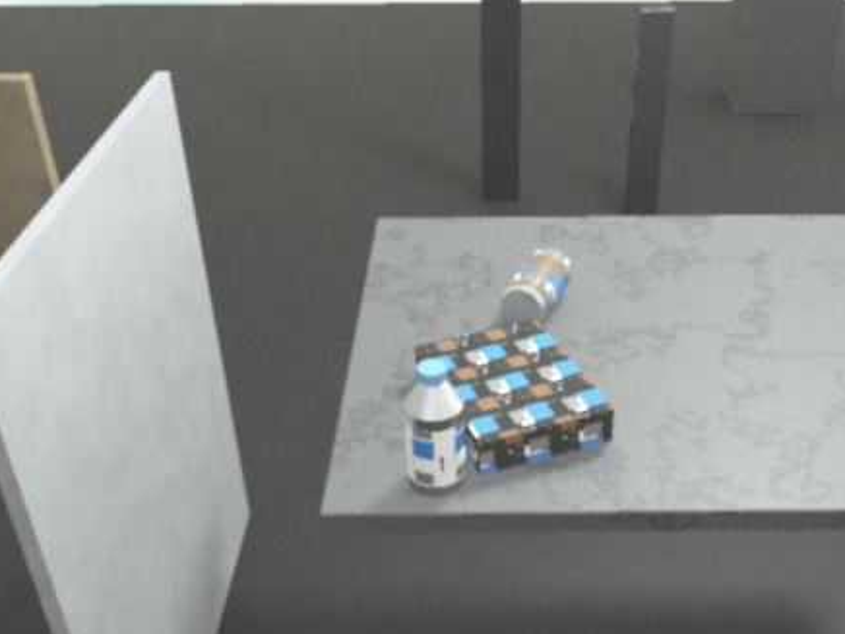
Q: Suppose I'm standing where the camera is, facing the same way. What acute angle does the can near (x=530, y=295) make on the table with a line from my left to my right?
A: 65 deg
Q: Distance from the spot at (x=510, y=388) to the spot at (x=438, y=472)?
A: 6 inches
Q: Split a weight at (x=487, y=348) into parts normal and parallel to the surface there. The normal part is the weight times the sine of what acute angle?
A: 90 deg
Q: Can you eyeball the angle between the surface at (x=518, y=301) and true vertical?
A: 1 deg
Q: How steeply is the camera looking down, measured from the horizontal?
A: 31 deg
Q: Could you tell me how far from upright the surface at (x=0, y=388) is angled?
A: 0 deg
